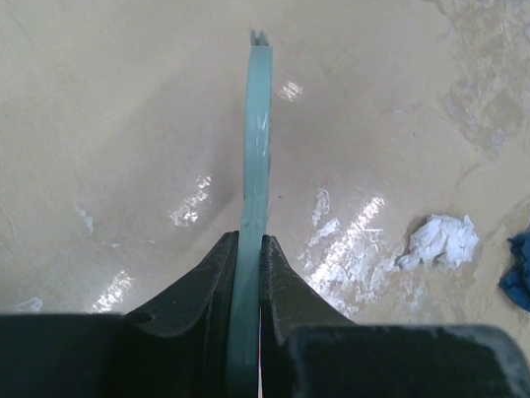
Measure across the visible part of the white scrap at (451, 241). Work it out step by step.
True size: about 5.8 cm
Edges: (409, 242), (478, 241)
Size in pixels = sqrt((478 - 409)^2 + (242 - 241)^2) = 69 px
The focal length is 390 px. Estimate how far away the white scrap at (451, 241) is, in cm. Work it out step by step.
Distance = focal length * true size / size in pixels = 390 * 5.8 / 69 = 32.8 cm
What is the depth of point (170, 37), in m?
0.33
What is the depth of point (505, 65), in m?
0.39
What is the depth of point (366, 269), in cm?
33.4
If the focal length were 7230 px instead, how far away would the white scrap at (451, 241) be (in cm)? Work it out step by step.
Distance = focal length * true size / size in pixels = 7230 * 5.8 / 69 = 607.7 cm
